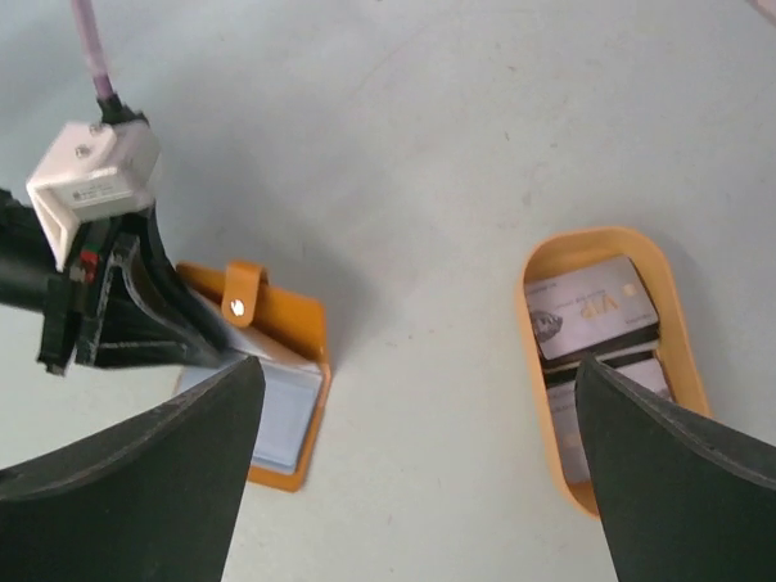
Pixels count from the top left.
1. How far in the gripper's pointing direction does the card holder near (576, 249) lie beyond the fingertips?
20.1 cm
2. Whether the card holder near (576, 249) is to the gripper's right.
Yes
